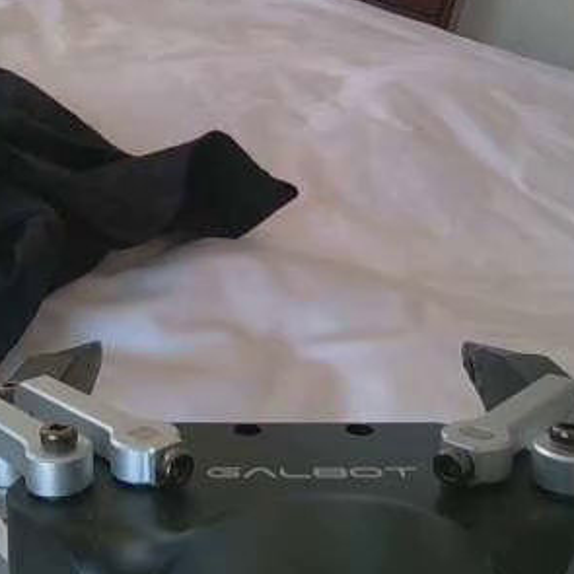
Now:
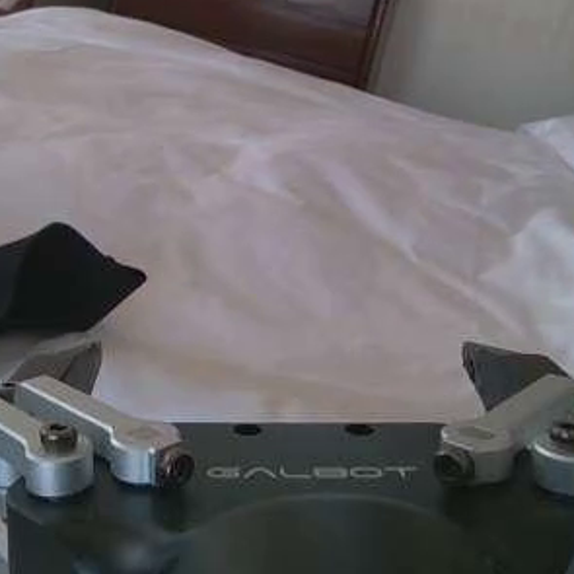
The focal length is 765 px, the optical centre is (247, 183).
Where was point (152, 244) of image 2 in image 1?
[276, 160]
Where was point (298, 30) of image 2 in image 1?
out of view
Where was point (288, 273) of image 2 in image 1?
[407, 194]
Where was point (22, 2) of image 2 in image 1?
out of view
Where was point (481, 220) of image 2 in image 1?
out of view
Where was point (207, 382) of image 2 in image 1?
[349, 281]
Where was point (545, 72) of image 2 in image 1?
out of view
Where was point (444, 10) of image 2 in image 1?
out of view
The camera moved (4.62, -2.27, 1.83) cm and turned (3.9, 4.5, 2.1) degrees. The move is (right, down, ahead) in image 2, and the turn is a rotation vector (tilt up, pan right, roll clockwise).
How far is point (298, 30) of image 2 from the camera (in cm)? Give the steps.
Match in image 1: out of view, so can't triangulate
Estimated depth: about 308.0 cm
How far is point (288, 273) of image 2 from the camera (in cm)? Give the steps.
Match in image 1: (407, 194)
Lens distortion: small
Without the rotation = (407, 194) rotated by (-3.9, -4.5, -2.1) degrees = (347, 241)
Parallax in x = 347 - 288 = 59 px
Pixels from centre = 347 - 247 = 100 px
Depth = (focal length * move right - pixels from centre * move ahead) / parallax = (765 * 4.62 - 100 * 1.83) / 59 = (3534.3 - 183) / 59 = 3351.3 / 59 = 56.8 cm
